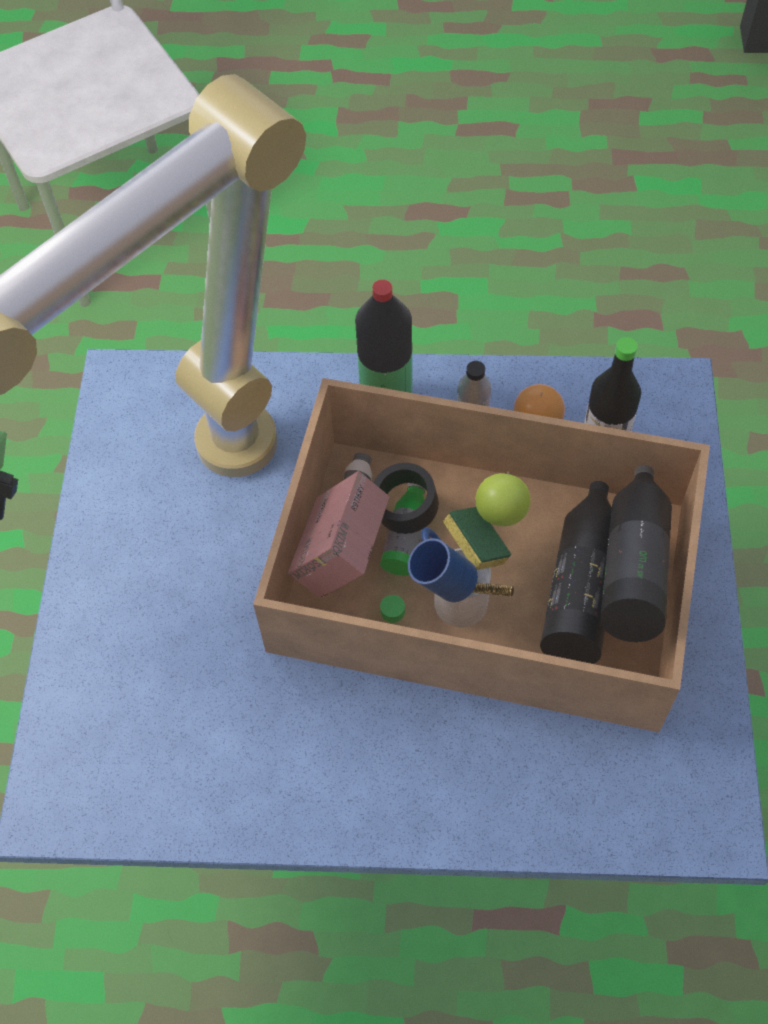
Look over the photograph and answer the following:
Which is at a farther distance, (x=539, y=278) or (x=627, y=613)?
(x=539, y=278)

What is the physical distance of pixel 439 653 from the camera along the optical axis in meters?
1.804

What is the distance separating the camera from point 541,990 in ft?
7.797

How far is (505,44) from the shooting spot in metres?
3.633

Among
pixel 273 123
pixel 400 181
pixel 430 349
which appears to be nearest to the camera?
pixel 273 123

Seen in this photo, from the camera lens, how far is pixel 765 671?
2.678 metres

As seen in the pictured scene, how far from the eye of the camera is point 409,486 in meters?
2.044

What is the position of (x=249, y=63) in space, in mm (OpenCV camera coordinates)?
(-381, -1272, 3620)

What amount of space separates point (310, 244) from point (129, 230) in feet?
5.781

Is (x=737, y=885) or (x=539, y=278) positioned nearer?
(x=737, y=885)

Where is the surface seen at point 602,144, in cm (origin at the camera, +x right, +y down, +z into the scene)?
(58.8, -98.8, 343.3)

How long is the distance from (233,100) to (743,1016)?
183.3 cm

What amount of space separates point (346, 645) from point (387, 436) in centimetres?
39.1

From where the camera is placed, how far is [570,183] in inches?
132.54

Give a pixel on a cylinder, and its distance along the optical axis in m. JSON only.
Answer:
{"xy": [392, 608], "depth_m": 1.956}

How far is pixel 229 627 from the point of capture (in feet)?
6.473

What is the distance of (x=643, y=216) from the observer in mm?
3304

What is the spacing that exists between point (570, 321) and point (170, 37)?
1501mm
